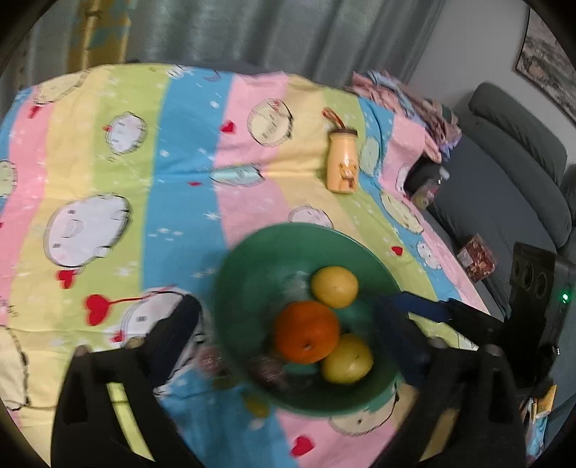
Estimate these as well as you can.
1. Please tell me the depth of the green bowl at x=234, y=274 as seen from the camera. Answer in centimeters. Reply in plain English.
The green bowl at x=234, y=274 is at a depth of 21.3cm.
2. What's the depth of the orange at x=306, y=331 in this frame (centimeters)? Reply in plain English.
Measured from the camera, the orange at x=306, y=331 is 17.8cm away.
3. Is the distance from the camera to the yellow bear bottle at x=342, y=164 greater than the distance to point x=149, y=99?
Yes.
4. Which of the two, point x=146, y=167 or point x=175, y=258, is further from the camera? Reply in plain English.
Of point x=146, y=167 and point x=175, y=258, the more distant from the viewpoint is point x=146, y=167.
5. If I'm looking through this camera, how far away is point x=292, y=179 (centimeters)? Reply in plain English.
From the viewpoint of this photo, point x=292, y=179 is 45.6cm away.
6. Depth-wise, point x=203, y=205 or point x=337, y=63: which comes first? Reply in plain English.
Looking at point x=203, y=205 and point x=337, y=63, what sits nearer the lens is point x=203, y=205.
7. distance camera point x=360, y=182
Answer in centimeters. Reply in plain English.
The range from the camera to point x=360, y=182 is 55.0cm.
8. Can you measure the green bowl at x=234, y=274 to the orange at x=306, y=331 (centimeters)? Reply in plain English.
Going straight from the green bowl at x=234, y=274 to the orange at x=306, y=331 covers 9.0cm.
